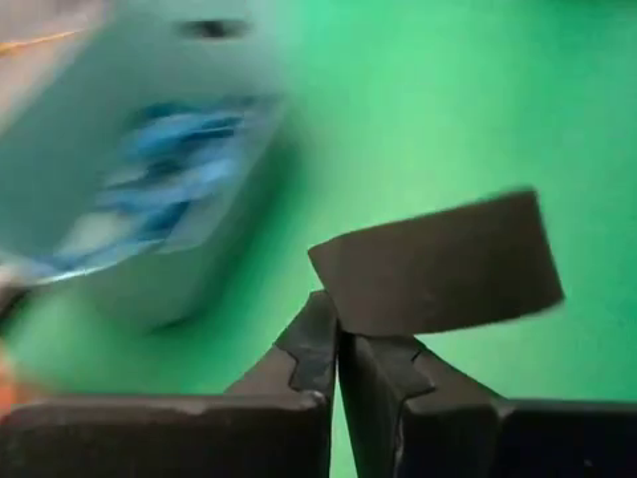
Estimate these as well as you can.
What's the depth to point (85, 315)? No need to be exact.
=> 34 cm
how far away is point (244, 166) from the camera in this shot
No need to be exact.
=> 35 cm
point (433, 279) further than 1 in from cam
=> yes
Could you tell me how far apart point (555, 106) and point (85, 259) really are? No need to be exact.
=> 44 cm
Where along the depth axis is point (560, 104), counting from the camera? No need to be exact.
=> 39 cm
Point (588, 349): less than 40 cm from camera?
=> yes
